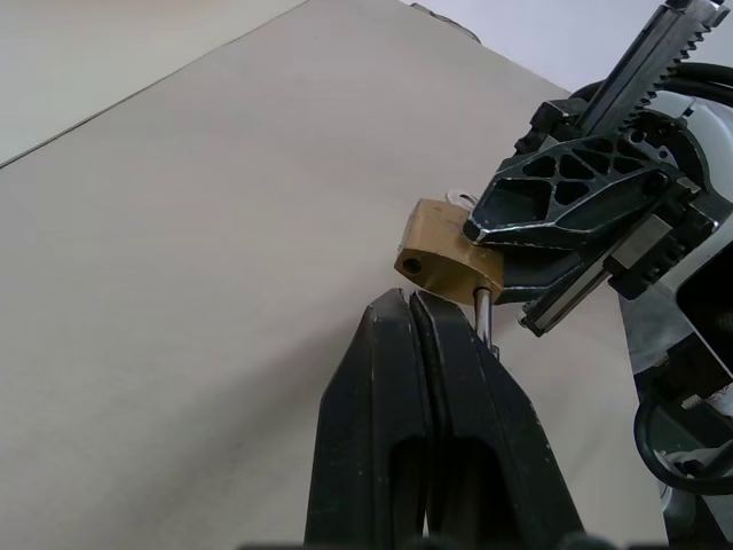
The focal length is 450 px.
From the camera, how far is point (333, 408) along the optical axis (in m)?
0.064

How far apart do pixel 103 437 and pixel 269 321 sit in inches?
3.34

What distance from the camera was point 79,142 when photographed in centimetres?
25.1

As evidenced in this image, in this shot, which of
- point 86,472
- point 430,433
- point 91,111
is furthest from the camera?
point 91,111

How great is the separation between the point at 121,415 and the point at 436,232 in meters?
0.143

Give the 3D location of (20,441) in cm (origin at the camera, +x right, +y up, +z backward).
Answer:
(-12.0, -5.7, -15.4)

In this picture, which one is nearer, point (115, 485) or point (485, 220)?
point (485, 220)

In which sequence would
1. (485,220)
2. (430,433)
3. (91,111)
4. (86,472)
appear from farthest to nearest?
(91,111)
(86,472)
(485,220)
(430,433)

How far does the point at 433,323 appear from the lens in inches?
2.96

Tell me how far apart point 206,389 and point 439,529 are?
0.478 feet

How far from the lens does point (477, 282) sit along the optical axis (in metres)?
0.101

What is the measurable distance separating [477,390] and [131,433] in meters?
0.153

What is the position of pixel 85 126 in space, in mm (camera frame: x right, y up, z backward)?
(-165, 88, -260)

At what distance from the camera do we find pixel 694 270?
13.5 cm

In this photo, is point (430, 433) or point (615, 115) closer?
point (430, 433)

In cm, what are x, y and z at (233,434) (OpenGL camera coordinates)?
(-5.4, -6.4, -18.1)

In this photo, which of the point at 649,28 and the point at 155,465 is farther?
the point at 155,465

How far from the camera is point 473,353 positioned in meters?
0.071

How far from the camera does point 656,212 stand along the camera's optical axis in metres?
0.124

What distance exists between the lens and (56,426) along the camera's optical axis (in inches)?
6.30

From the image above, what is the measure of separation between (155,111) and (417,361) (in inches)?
11.51

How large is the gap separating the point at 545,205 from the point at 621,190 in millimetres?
26

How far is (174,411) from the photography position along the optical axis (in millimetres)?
179
